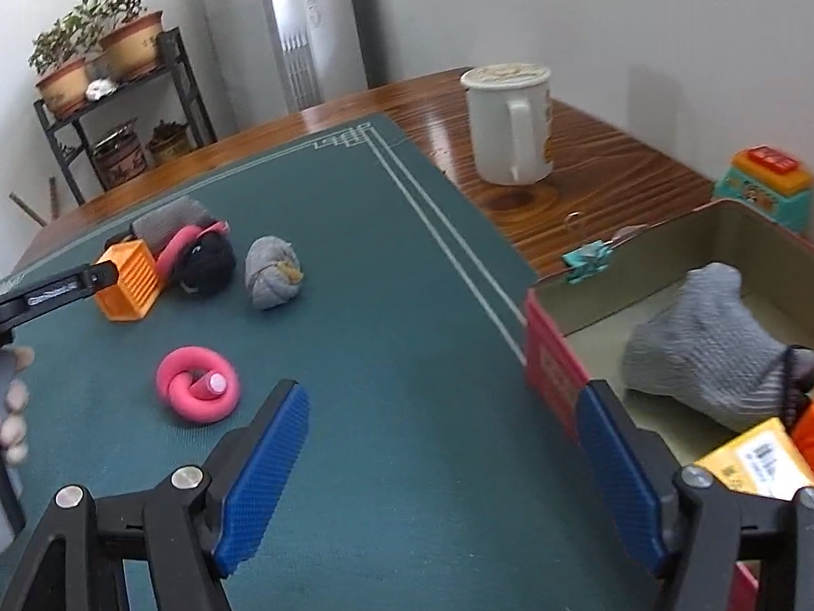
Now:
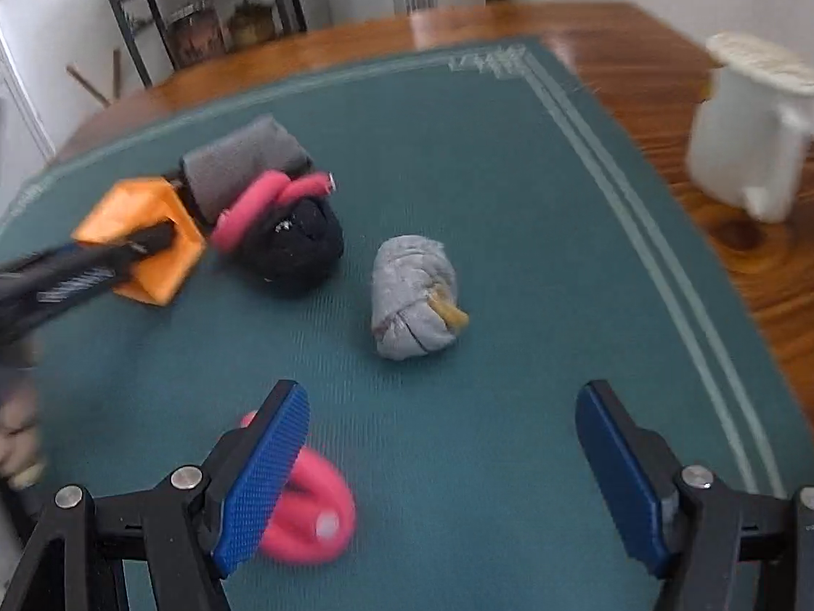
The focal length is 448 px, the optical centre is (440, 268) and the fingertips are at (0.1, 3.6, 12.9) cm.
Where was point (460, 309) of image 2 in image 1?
[300, 271]
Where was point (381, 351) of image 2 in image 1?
[255, 304]
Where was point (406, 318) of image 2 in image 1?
[263, 276]
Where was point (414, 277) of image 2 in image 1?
[266, 254]
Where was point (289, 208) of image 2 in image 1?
[199, 239]
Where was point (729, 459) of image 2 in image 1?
[489, 325]
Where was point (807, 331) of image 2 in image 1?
[566, 244]
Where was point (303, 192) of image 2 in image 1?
[209, 233]
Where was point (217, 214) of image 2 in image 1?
[157, 254]
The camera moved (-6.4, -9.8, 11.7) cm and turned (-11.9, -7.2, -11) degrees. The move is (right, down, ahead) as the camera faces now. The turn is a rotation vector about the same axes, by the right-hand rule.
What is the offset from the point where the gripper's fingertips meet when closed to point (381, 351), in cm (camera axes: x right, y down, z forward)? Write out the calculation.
In image 1: (255, 304)
Lens distortion: small
With the camera's turn undone = (255, 304) rotated by (11.9, 7.2, 11) degrees = (321, 182)
Shift in y = 182 - 351 = -169 px
Pixels from centre = 182 - 268 = -86 px
Depth = (focal length * move down - pixels from centre * move ahead) / shift = (448 * (-9.8) - (-86) * 11.7) / (-169) = (-4390.4 - (-1006.2)) / (-169) = -3384.2 / (-169) = 20.0 cm
Right of the camera = (x - centre x) * depth / focal length = (381 - 440) * 20.0 / 448 = -2.6 cm
Down from the camera = (y - centre y) * depth / focal length = (351 - 268) * 20.0 / 448 = 3.7 cm
From the fingertips = (right, down, depth) - fingertips = (-2.6, 3.7, 20.0) - (0.1, 3.6, 12.9) = (-2.7, 0.1, 7.1) cm
Between the fingers? no
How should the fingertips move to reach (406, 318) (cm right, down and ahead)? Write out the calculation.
In image 1: (263, 276)
Lens distortion: small
With the camera's turn undone = (263, 276) rotated by (11.9, 7.2, 11) degrees = (332, 156)
Shift in y = 156 - 318 = -162 px
Pixels from centre = 156 - 268 = -112 px
Depth = (focal length * move down - pixels from centre * move ahead) / shift = (448 * (-9.8) - (-112) * 11.7) / (-162) = (-4390.4 - (-1310.4)) / (-162) = -3080 / (-162) = 19.0 cm
Right of the camera = (x - centre x) * depth / focal length = (406 - 440) * 19.0 / 448 = -1.4 cm
Down from the camera = (y - centre y) * depth / focal length = (318 - 268) * 19.0 / 448 = 2.1 cm
From the fingertips = (right, down, depth) - fingertips = (-1.4, 2.1, 19.0) - (0.1, 3.6, 12.9) = (-1.5, -1.5, 6.1) cm
Between the fingers? no
